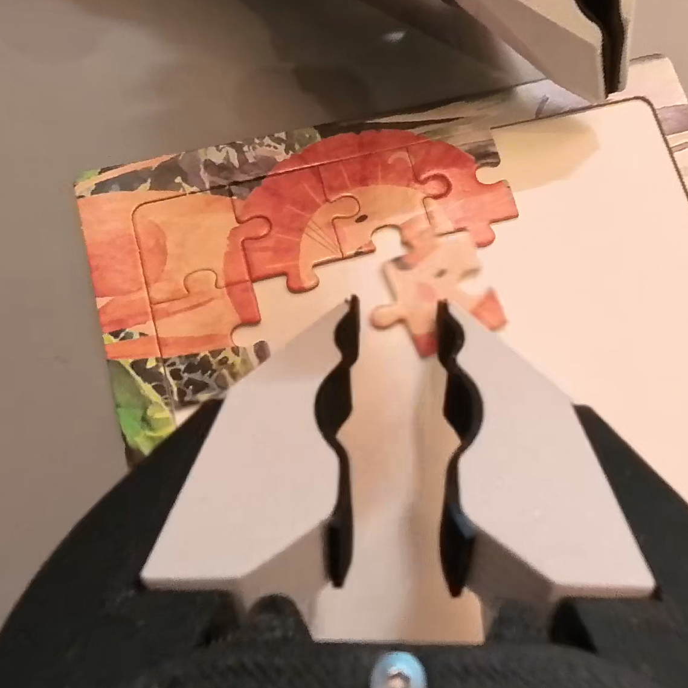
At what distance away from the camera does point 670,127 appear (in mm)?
166

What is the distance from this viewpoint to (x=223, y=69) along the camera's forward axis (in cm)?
17.9

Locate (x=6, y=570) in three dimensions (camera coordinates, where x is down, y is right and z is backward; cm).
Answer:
(6.4, -9.4, -15.1)

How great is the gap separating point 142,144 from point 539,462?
0.16 meters

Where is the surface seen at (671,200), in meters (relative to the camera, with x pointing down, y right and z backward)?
(-0.051, 0.118, -0.161)

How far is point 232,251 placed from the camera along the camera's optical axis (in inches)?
6.54

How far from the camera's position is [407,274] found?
6.36 inches

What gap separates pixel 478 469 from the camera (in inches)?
3.04

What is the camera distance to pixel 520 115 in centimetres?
17.0

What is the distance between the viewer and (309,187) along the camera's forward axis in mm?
169

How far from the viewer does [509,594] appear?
0.07 m

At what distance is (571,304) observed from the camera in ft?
0.51

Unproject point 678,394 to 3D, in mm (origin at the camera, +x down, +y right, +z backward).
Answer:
(17, 112, -149)
